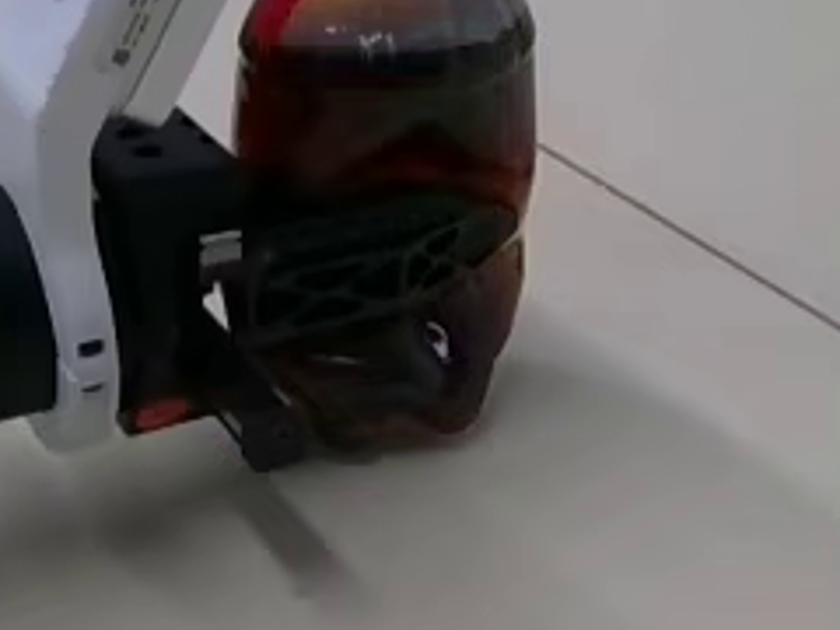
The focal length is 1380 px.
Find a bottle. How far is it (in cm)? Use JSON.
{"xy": [383, 187], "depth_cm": 30.5}
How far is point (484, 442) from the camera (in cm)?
36.1
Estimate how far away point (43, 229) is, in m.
0.273
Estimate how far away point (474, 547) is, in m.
0.329
